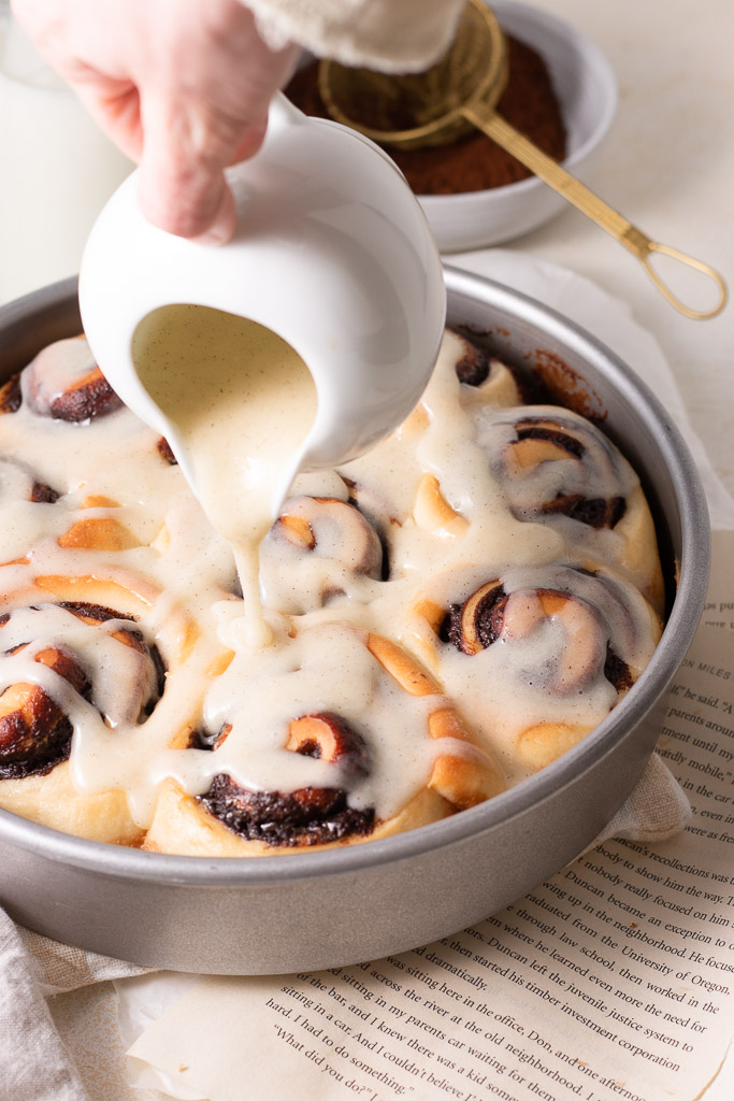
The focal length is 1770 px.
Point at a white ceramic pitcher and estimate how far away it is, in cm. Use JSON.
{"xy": [287, 280], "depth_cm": 42.5}
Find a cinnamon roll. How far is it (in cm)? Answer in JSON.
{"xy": [322, 754], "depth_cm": 48.6}
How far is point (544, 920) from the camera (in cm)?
53.4
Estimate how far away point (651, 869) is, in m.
0.548
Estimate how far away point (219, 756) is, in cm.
49.2
